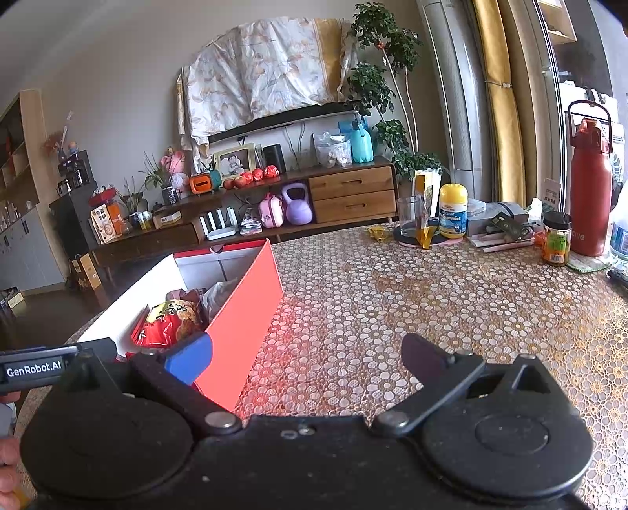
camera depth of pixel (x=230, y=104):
5 ft
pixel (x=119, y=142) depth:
6 ft
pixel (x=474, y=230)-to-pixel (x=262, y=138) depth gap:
4 ft
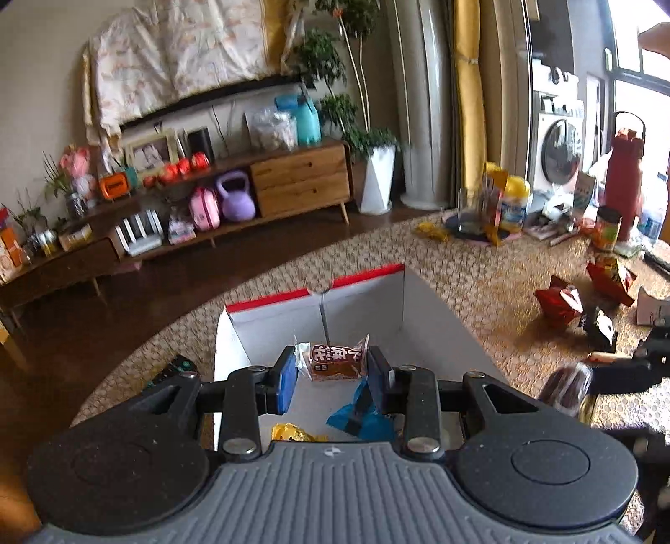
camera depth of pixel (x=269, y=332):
1 ft
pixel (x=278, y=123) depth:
4 ft
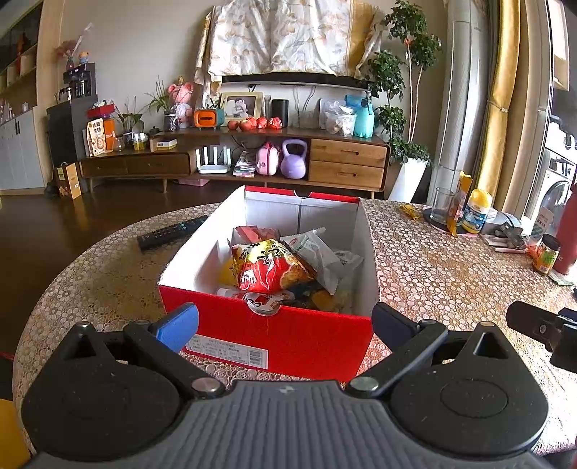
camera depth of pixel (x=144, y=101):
6 ft
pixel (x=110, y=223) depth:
5 ft
